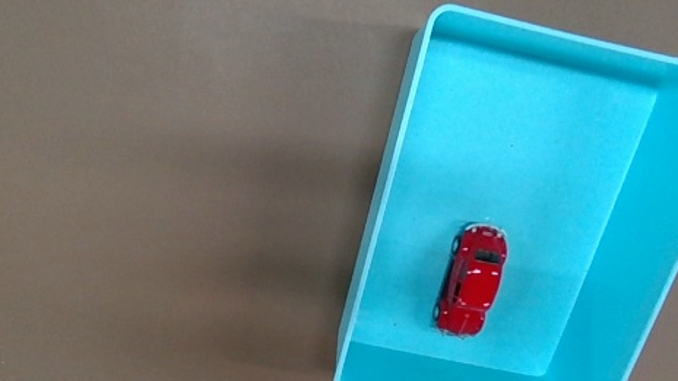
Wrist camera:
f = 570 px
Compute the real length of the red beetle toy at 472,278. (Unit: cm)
It's 10.5 cm long.
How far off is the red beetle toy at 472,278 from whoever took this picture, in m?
0.507 m.
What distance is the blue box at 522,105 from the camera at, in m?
I'd say 0.497 m.
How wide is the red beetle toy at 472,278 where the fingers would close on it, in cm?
Probably around 4.7 cm.
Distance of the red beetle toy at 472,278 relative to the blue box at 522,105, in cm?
approx 15.8 cm
